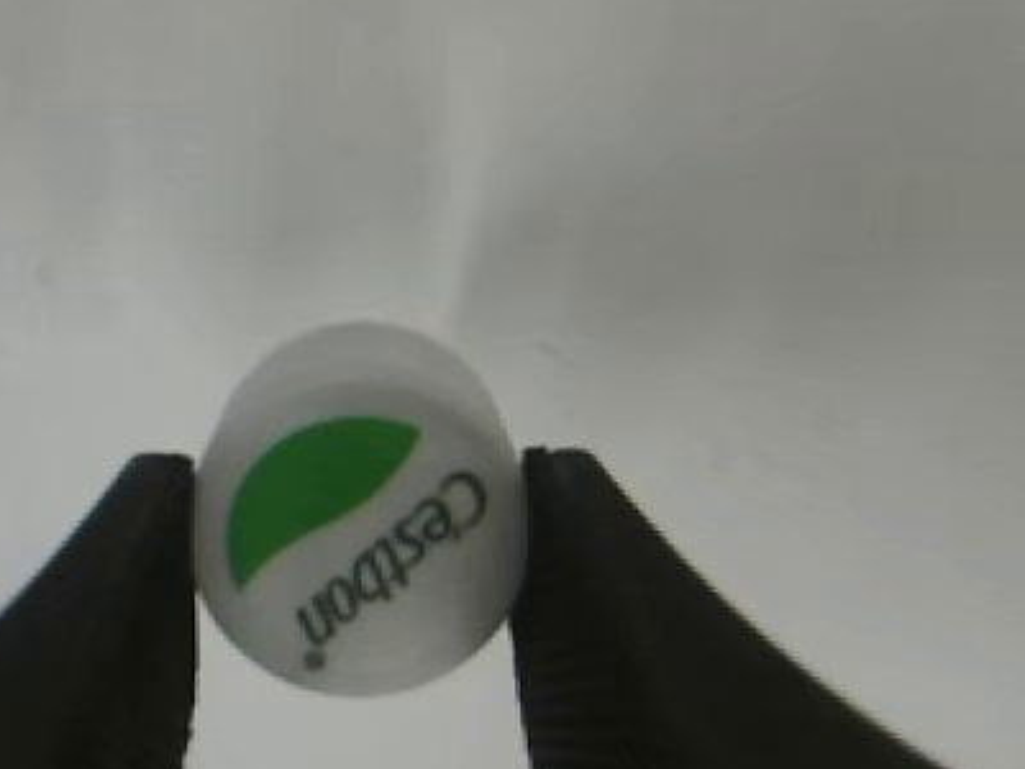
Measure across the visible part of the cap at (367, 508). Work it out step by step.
True size: about 2.7 cm
Edge pixels: (196, 508), (521, 508)
Apparent size = 521 - 196 = 325 px
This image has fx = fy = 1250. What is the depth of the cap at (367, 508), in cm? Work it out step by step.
Depth = focal length * true size / apparent size = 1250 * 2.7 / 325 = 10.4 cm
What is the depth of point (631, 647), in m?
0.084
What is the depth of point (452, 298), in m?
0.132
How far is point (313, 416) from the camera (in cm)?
10.1
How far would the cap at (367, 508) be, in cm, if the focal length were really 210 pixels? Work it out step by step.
Depth = focal length * true size / apparent size = 210 * 2.7 / 325 = 1.7 cm
